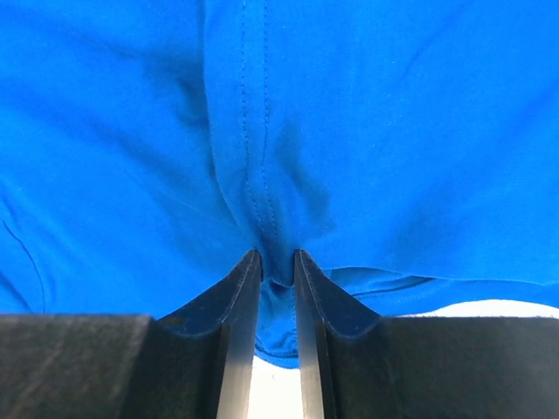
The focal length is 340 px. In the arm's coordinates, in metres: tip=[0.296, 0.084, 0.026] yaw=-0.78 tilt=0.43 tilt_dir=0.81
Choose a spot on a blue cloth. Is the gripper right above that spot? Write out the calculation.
Blue cloth: at (377, 137)
Going straight down, the gripper lands at: (276, 254)
Offset right in the picture ≈ 0.036 m
Offset up in the picture ≈ 0.053 m
Picture right, in the arm's axes = (cos(yaw), sin(yaw)) = (cos(-0.78), sin(-0.78)) = (0.711, -0.703)
Picture up, in the arm's axes = (-sin(yaw), cos(yaw)) = (0.703, 0.711)
Move = offset right × picture right + offset up × picture up = 0.036 × (0.711, -0.703) + 0.053 × (0.703, 0.711) = (0.063, 0.012) m
New position = tip + move = (0.296, 0.084) + (0.063, 0.012) = (0.359, 0.096) m
Distance to move = √(0.063² + 0.012²) = 0.064 m
Lined up (within 0.02 m)? 0.064 ≥ 0.02, so no
